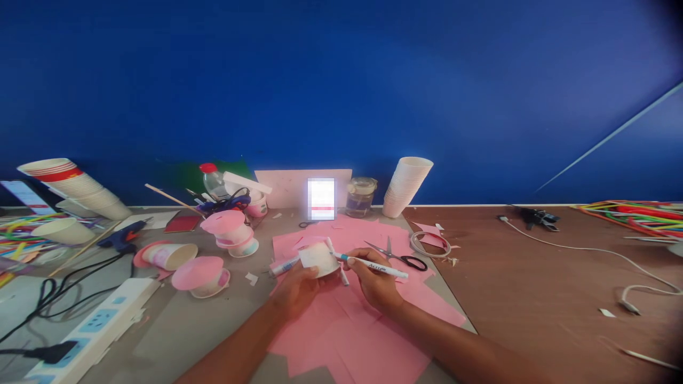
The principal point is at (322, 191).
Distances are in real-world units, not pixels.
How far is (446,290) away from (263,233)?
1.426 ft

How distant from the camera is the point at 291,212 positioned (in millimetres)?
542

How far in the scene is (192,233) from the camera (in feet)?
1.548

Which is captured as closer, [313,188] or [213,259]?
[213,259]

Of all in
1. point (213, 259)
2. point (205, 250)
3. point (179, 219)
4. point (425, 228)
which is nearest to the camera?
point (213, 259)

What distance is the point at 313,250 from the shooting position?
0.989 feet

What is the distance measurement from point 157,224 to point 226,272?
13.13 inches

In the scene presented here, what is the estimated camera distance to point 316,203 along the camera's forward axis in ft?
1.551

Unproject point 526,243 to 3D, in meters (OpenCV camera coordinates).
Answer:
(0.513, 0.172, 0.427)

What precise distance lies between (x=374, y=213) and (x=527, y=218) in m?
0.444

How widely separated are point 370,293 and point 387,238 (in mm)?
217

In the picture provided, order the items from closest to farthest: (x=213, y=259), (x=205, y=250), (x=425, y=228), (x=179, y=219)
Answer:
1. (x=213, y=259)
2. (x=205, y=250)
3. (x=425, y=228)
4. (x=179, y=219)

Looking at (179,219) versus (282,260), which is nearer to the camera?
(282,260)

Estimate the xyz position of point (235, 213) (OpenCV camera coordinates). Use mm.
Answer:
(-175, 57, 341)

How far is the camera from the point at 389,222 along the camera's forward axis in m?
0.492

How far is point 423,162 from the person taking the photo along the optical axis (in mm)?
381

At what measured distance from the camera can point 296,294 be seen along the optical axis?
27.3 cm

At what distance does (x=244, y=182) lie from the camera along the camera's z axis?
0.433m

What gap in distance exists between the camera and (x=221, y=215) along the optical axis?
0.326 m

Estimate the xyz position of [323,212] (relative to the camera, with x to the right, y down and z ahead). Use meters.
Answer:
(0.002, 0.075, 0.475)

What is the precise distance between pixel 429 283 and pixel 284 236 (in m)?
0.345

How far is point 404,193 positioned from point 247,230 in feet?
1.298

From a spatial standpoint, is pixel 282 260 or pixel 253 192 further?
pixel 253 192
